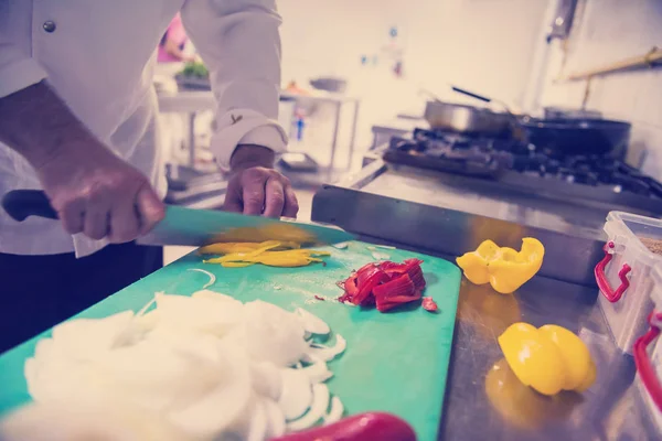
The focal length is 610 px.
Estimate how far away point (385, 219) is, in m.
0.794
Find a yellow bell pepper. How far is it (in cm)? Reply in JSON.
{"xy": [263, 255], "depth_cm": 70.5}
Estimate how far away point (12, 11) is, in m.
0.682
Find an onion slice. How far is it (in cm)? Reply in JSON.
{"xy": [295, 394], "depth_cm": 47.8}
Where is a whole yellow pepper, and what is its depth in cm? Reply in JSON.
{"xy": [547, 357], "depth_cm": 50.5}
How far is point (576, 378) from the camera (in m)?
0.507
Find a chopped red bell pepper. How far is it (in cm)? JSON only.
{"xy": [384, 284], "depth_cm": 62.3}
